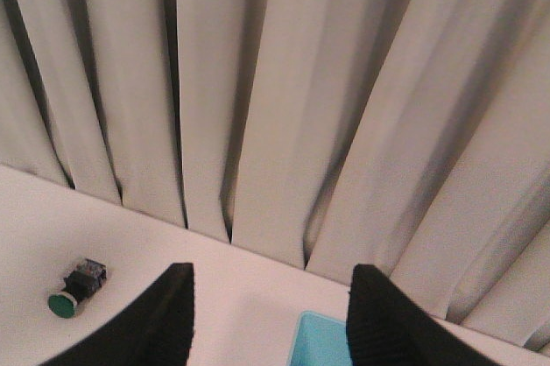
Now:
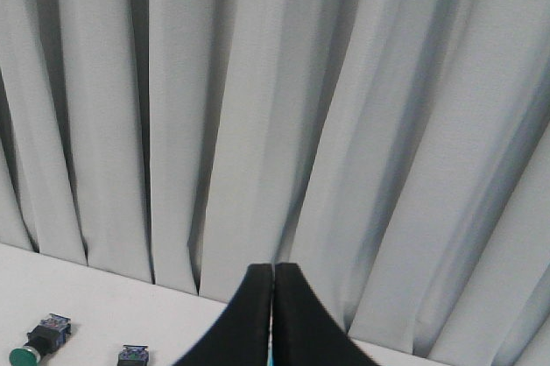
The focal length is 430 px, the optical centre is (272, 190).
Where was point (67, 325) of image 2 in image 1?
[102, 271]
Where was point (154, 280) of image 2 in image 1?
[187, 225]
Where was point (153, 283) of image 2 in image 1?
[186, 228]
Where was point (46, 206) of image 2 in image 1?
[78, 147]
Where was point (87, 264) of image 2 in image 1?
[121, 205]
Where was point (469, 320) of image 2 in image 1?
[513, 296]
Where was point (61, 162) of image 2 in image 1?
[90, 105]
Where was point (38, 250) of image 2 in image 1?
[73, 187]
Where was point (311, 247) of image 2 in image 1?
[349, 211]
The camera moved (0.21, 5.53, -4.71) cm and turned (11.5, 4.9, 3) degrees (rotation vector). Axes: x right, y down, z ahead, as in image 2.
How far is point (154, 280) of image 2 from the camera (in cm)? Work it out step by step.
In image 1: (187, 225)
Lens distortion: small
With the camera's turn undone = (187, 225) rotated by (-11.5, -4.9, -3) degrees = (148, 322)
Shift in y = 322 - 280 = 42 px
Pixels from centre = 322 - 190 = 132 px
Depth = (focal length * move down - pixels from centre * move ahead) / shift = (430 * 5.53 - 132 * (-4.71)) / 42 = (2377.9 - (-621.72)) / 42 = 2999.62 / 42 = 71.4 cm
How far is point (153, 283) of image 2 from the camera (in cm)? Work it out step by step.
In image 1: (186, 228)
Lens distortion: small
With the camera's turn undone = (186, 228) rotated by (-11.5, -4.9, -3) degrees = (147, 325)
Shift in y = 325 - 283 = 42 px
Pixels from centre = 325 - 190 = 135 px
Depth = (focal length * move down - pixels from centre * move ahead) / shift = (430 * 5.53 - 135 * (-4.71)) / 42 = (2377.9 - (-635.85)) / 42 = 3013.75 / 42 = 71.8 cm
